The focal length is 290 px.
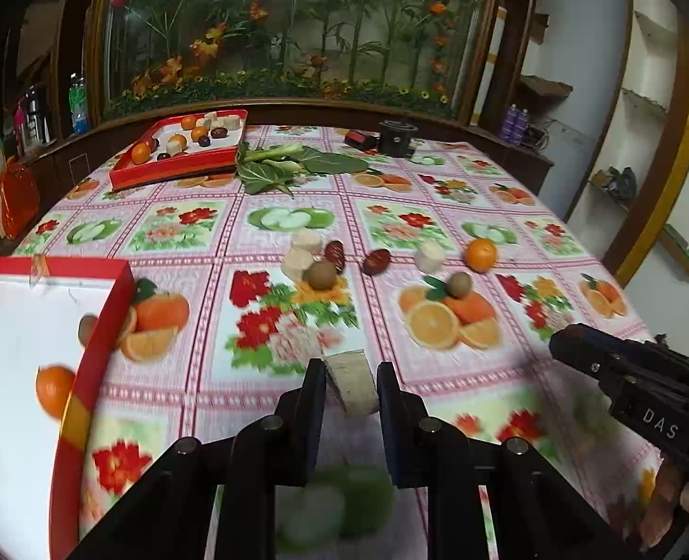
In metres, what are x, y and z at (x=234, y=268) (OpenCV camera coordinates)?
(-0.087, -0.010, 0.218)

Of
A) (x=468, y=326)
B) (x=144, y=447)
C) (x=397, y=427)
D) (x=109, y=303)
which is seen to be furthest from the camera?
(x=468, y=326)

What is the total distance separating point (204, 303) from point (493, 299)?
0.234 m

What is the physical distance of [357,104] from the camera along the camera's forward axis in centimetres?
107.6

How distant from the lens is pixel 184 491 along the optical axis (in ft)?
0.154

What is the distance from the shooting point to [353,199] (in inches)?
12.86

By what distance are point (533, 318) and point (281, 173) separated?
327 mm

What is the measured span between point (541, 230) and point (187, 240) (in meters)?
0.446

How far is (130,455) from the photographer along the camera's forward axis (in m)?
0.101

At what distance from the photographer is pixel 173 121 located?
48.1 centimetres

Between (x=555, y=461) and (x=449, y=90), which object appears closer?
(x=555, y=461)

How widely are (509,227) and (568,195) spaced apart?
1357 mm

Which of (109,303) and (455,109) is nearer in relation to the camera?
(109,303)

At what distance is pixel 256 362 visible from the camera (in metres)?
0.161

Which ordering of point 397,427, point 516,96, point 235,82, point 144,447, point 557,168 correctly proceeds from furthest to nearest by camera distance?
point 557,168, point 516,96, point 235,82, point 144,447, point 397,427

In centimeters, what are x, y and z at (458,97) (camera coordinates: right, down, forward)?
(55.9, -91.8, 115.3)

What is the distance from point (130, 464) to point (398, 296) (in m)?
0.214

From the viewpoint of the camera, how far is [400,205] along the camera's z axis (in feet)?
1.099

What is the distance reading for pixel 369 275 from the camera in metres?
0.232

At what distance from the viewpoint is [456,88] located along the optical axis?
3.719 ft

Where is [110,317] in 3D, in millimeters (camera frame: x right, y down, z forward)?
(-154, 22, 142)

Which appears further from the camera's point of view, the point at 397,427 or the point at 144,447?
the point at 144,447

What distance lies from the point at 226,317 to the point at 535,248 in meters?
0.356
